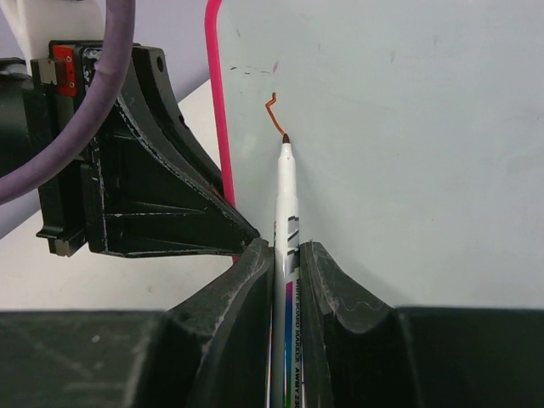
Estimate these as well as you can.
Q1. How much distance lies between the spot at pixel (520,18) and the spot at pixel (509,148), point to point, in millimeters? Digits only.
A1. 47

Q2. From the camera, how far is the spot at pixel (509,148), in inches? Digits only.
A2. 5.5

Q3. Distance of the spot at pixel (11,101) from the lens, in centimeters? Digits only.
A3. 17.1

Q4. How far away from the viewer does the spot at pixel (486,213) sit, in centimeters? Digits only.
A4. 15.4

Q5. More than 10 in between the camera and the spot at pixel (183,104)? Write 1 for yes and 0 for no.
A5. 1

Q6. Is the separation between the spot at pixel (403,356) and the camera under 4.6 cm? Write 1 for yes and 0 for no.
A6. 1

